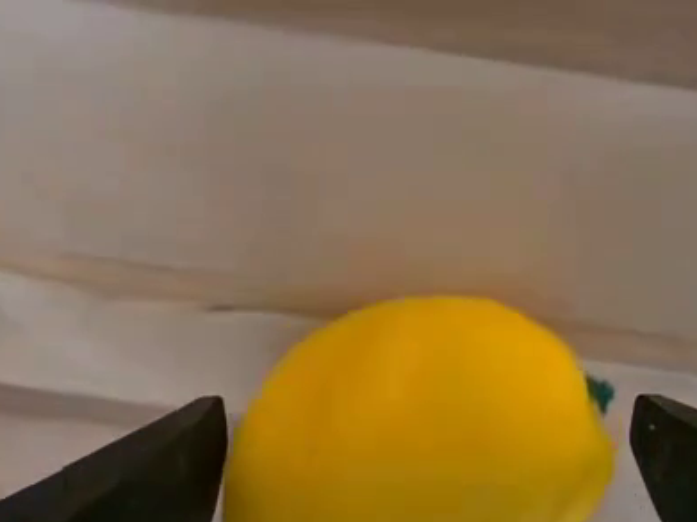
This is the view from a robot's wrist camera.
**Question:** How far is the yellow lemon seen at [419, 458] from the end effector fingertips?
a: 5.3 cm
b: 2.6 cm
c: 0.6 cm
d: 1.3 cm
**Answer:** b

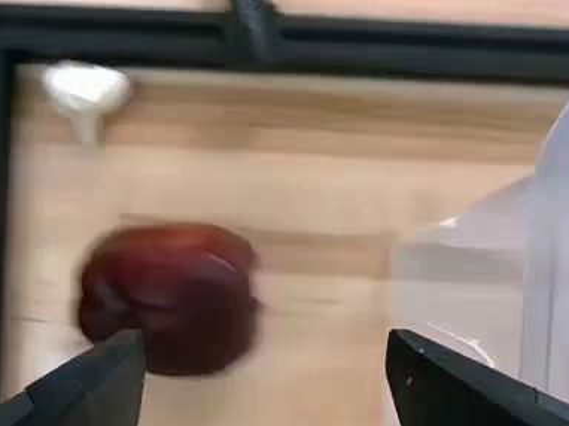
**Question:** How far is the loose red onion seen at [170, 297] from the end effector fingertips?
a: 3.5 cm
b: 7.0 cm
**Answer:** b

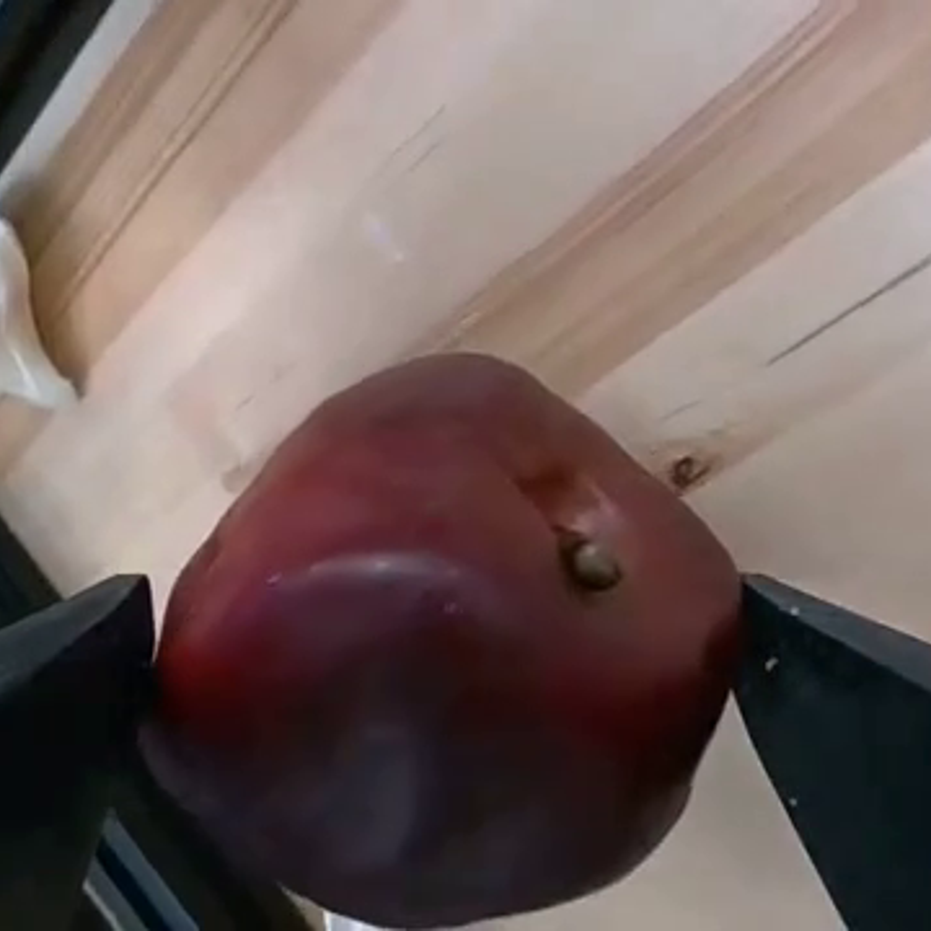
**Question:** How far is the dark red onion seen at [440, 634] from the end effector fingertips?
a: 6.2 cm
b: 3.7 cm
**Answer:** b

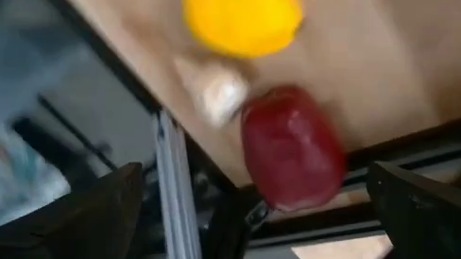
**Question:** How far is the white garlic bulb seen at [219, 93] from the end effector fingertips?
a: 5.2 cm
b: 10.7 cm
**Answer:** b

